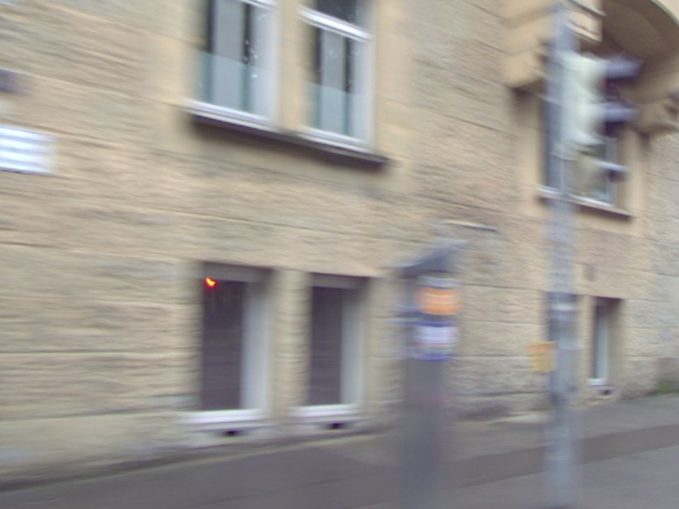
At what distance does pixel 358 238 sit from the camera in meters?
7.45

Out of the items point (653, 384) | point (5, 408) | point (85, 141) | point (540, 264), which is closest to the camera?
point (5, 408)

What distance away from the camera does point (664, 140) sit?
10.9 meters

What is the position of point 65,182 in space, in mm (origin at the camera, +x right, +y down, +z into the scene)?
(-2025, -509, 5826)

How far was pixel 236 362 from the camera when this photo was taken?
23.8 ft

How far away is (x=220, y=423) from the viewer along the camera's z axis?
680cm

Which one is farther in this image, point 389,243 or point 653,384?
point 653,384

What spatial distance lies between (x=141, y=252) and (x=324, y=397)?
2.59 metres

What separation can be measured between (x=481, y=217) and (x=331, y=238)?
2109mm

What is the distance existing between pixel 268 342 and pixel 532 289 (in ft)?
11.6

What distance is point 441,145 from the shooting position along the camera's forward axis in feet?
26.9

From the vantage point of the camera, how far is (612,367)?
404 inches

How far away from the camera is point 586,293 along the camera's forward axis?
956 centimetres

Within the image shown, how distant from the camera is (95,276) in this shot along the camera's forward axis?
5.88m

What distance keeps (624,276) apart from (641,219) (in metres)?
0.90

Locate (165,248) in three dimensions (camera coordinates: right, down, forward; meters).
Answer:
(-1.40, -0.04, 6.27)

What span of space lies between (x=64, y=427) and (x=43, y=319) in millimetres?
777

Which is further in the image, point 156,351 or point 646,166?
point 646,166

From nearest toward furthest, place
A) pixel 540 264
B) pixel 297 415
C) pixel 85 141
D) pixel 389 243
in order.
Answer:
pixel 85 141
pixel 297 415
pixel 389 243
pixel 540 264

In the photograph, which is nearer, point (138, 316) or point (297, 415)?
point (138, 316)

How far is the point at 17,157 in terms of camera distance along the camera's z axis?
223 inches

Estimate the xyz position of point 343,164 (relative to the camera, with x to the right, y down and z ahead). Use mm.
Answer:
(51, -827, 7364)

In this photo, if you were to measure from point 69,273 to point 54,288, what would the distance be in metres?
0.15
